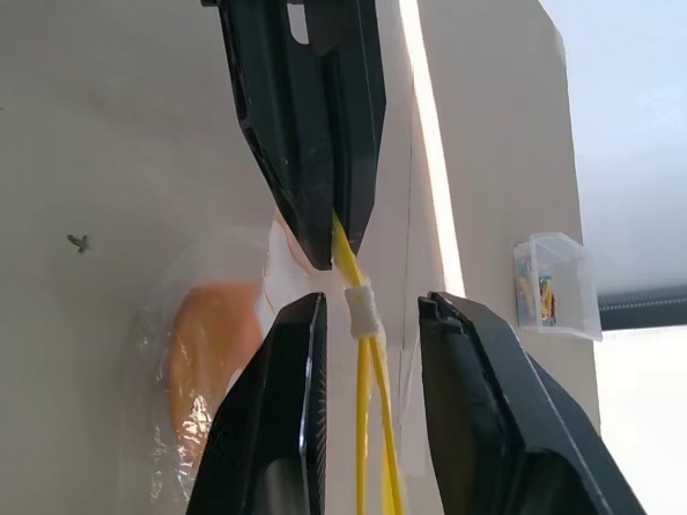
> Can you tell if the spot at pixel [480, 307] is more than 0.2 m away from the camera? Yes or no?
no
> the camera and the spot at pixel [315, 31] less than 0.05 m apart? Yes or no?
no
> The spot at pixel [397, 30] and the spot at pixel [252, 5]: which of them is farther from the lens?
the spot at pixel [397, 30]
